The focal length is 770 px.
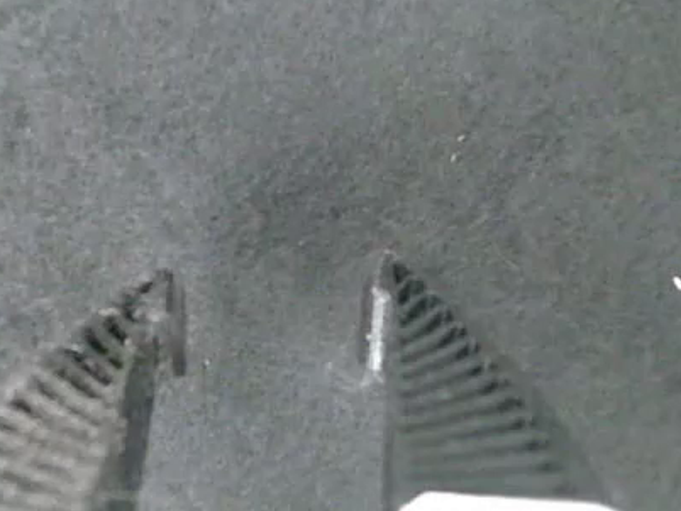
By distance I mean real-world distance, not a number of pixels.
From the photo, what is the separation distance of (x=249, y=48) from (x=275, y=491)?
83mm

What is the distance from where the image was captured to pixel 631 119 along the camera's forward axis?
5.31 inches

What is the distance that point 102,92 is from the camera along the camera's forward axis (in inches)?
4.67

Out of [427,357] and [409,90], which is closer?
[427,357]

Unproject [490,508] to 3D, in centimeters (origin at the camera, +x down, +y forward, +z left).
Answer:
(2.5, 8.0, -1.4)

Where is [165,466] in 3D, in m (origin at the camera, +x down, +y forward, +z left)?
(0.039, 0.144, 0.032)

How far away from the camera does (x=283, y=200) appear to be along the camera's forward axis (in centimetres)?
13.0

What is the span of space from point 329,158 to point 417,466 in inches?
2.26

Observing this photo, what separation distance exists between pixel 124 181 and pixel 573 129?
0.076m

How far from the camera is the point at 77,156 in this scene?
0.121m

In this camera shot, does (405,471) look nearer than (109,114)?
Yes

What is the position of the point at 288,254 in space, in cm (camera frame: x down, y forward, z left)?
(0.0, 13.3, 0.9)

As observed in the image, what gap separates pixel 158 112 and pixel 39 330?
0.044 m

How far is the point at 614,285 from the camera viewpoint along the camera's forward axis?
0.145m

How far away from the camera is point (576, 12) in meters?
0.127

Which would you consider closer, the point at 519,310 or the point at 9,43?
the point at 9,43

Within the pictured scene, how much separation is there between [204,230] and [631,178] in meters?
0.074

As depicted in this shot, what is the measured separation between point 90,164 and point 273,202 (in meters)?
0.031

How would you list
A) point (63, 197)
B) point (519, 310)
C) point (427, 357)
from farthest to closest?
point (519, 310)
point (63, 197)
point (427, 357)

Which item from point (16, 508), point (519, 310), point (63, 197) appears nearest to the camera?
point (16, 508)

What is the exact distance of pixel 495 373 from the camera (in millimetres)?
100

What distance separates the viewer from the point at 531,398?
9.7cm

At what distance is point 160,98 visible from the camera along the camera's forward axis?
120 mm
